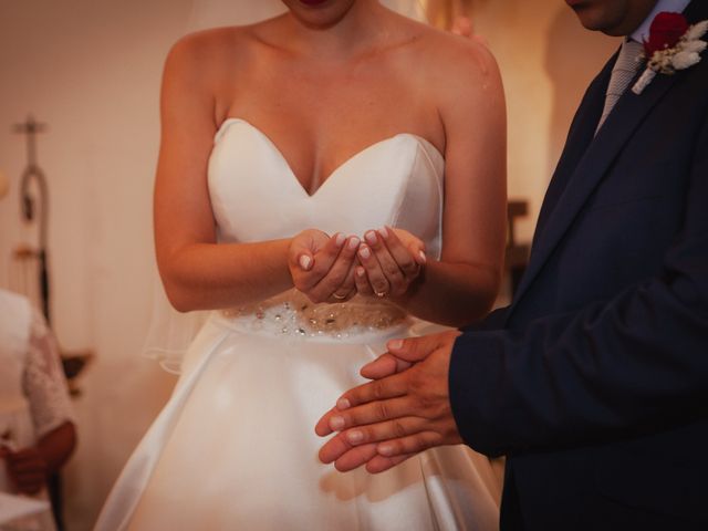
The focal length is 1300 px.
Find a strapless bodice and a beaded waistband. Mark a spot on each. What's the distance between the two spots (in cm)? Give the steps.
Strapless bodice: pixel (339, 198), depth ≈ 155.0 cm
Beaded waistband: pixel (318, 316), depth ≈ 157.3 cm
Difference across the image ≈ 14.5 cm
Depth difference = 157.3 - 155.0 = 2.3 cm
Distance = √(difference across the image² + depth difference²) = √(14.5² + 2.3²) = 14.7 cm
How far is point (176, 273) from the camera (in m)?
1.536
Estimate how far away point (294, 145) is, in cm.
159.1
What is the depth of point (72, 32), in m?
2.083
